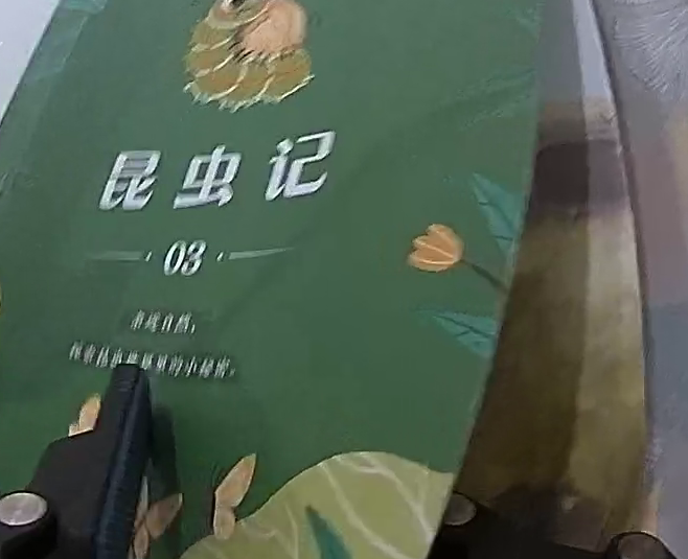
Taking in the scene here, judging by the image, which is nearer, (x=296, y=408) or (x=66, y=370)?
(x=296, y=408)

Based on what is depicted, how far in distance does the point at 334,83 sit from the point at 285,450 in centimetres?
8.1

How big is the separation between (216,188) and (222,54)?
4.4 cm

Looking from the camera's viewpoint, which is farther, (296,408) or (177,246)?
(177,246)

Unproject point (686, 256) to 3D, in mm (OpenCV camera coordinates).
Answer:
(98, -4, 166)

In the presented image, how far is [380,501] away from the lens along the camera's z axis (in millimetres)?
89

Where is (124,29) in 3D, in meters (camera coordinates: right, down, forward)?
(-0.066, -0.077, 0.181)

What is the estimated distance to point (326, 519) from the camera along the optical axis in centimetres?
9.2

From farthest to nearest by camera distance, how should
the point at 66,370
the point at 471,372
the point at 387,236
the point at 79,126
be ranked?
the point at 79,126 > the point at 66,370 > the point at 387,236 > the point at 471,372

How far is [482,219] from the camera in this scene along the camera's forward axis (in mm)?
106

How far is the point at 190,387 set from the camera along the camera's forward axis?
0.12m

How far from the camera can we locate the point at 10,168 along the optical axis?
17.1cm

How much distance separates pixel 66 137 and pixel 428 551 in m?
0.15

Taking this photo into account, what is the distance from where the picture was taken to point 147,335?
0.13 metres

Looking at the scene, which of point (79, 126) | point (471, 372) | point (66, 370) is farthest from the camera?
point (79, 126)

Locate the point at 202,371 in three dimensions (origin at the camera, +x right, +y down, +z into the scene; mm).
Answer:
(-26, 18, 119)

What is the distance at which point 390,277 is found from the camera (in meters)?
0.11

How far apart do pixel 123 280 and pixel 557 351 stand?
0.10m

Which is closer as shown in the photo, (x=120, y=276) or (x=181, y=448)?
(x=181, y=448)

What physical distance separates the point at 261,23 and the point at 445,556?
0.447 feet

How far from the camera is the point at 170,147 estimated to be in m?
0.15

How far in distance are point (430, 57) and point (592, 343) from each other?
0.222ft

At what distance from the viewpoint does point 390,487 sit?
90 millimetres
